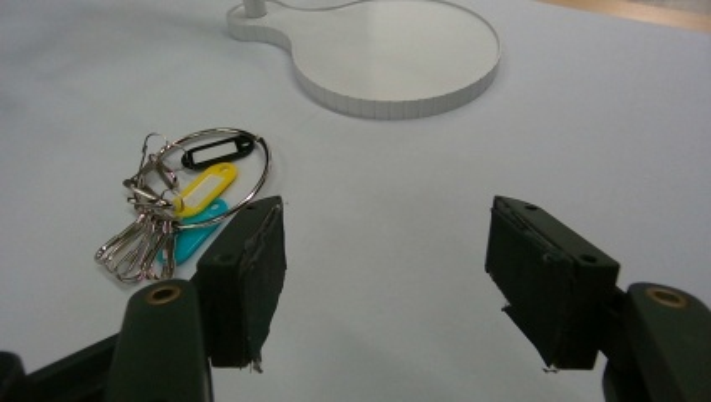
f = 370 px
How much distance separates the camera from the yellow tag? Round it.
23 centimeters

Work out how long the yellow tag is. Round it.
5 centimeters

